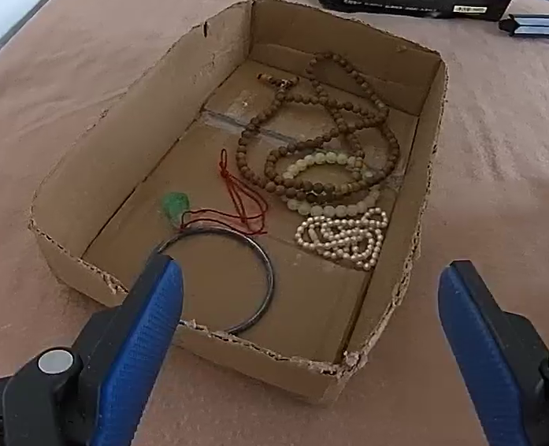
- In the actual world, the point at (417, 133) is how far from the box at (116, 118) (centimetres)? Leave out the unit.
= 20.9
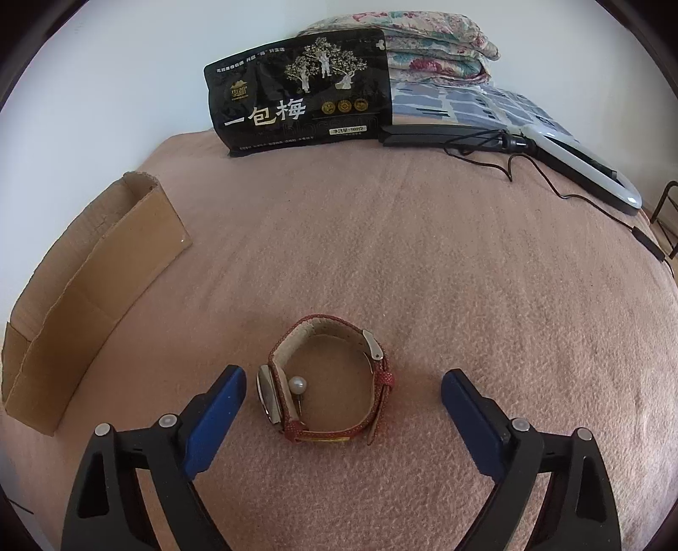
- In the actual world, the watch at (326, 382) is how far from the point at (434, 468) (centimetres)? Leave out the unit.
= 6.5
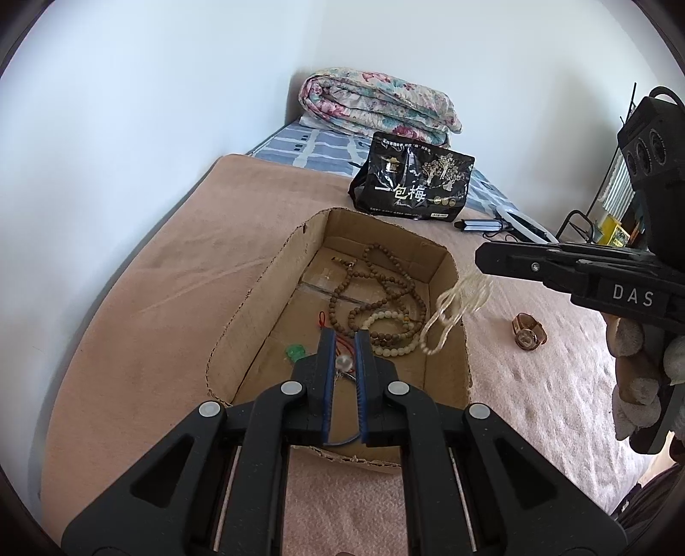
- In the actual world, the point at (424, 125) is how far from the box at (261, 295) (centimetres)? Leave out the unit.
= 113.5
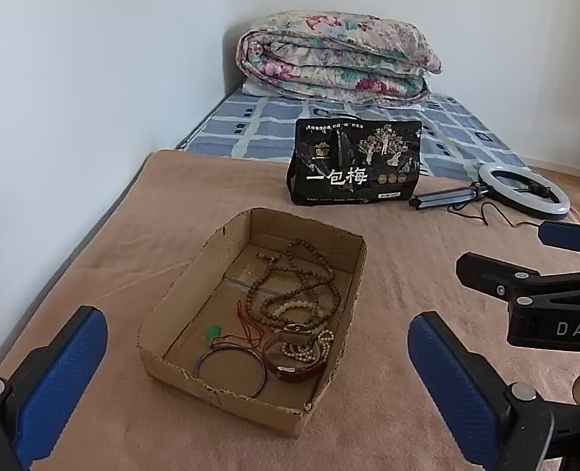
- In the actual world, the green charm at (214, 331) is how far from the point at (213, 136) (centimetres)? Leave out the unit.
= 64.4
